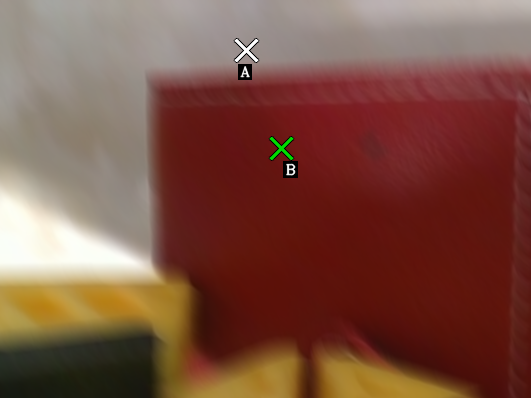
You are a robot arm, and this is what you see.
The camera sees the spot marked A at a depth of 11.2 centimetres.
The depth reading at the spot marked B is 9.7 centimetres.
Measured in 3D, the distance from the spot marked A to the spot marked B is 2.6 centimetres.
